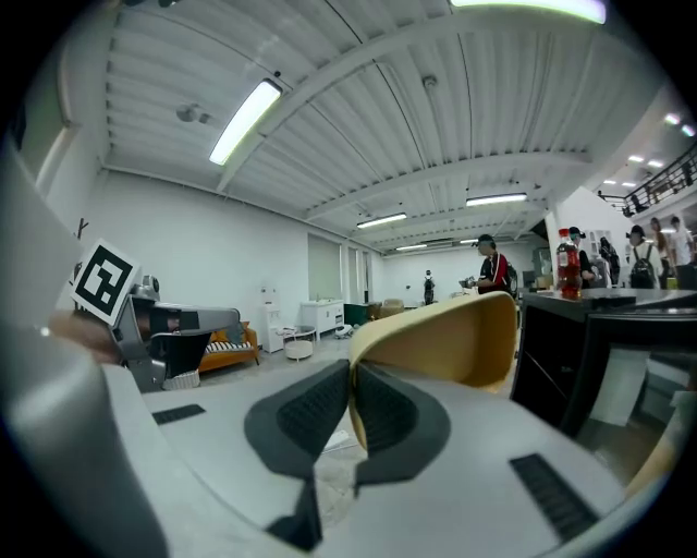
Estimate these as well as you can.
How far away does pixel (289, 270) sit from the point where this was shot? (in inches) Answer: 129.8 in.
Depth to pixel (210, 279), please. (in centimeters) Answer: 205.4 cm.
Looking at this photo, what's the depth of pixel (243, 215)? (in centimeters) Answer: 251.4 cm.
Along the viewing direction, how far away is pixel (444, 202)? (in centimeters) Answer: 304.1 cm.
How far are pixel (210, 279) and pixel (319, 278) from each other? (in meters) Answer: 2.413 m.
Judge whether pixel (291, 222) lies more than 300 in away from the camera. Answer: No.
